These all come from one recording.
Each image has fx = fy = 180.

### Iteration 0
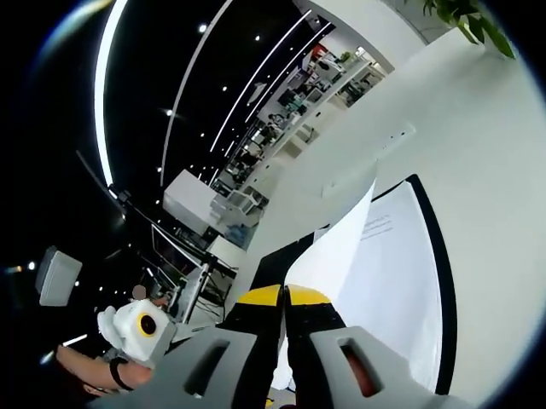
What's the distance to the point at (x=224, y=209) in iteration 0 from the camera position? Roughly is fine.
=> approximately 3.9 metres

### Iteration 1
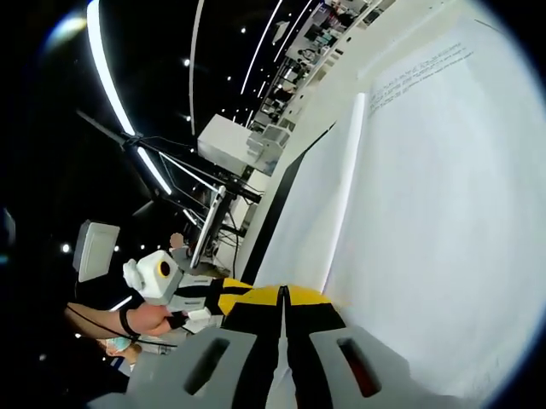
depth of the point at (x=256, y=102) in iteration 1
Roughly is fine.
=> approximately 5.0 metres
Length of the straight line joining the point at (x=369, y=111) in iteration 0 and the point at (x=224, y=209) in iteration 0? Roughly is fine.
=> approximately 3.7 metres
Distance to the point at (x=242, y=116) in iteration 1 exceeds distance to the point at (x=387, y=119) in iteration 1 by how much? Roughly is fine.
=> approximately 5.0 metres
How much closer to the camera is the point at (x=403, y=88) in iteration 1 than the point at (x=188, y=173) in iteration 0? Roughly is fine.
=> 4.5 metres
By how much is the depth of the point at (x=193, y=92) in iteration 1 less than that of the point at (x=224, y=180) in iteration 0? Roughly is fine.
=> 2.6 metres
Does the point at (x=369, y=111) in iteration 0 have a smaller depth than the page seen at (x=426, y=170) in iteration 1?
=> no
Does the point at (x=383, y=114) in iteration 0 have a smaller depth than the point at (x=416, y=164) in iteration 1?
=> no
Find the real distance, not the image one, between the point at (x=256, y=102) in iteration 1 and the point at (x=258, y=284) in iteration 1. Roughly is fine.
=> approximately 5.9 metres
